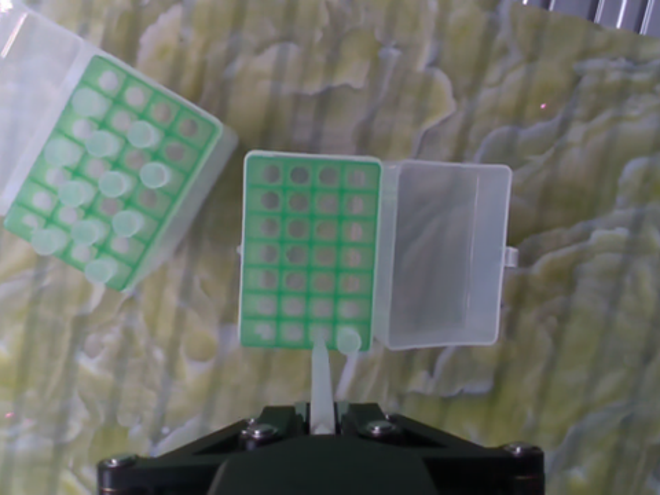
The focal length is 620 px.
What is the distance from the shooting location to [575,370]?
546 millimetres

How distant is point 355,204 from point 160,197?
0.392 ft

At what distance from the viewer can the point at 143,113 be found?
0.375 m

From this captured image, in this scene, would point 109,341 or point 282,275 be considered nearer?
point 282,275

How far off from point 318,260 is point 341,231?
24 millimetres

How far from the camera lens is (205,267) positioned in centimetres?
52.6

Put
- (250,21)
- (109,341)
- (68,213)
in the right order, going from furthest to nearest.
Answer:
(109,341)
(250,21)
(68,213)

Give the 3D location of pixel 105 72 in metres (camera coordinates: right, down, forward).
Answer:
(-0.134, -0.105, 0.372)

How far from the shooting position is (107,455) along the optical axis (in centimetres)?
54.6

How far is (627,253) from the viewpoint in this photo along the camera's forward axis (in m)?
0.533

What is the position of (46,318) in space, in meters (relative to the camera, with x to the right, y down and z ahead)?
(-0.240, 0.060, 0.529)

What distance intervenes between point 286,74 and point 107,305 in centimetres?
24.5

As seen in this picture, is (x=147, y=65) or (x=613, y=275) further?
(x=613, y=275)

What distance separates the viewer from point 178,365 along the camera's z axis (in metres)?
0.537

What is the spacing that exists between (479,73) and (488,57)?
0.015 meters

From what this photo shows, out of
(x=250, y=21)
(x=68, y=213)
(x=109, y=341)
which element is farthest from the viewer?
(x=109, y=341)

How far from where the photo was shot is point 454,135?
0.516m

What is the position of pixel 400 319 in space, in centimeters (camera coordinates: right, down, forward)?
(5.8, 5.9, 50.6)

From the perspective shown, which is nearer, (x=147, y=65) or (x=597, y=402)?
(x=147, y=65)

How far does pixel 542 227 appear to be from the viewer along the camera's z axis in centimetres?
52.8

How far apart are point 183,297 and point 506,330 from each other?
0.918 feet

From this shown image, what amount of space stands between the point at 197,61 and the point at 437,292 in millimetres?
271

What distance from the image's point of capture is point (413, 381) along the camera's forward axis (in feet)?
1.785
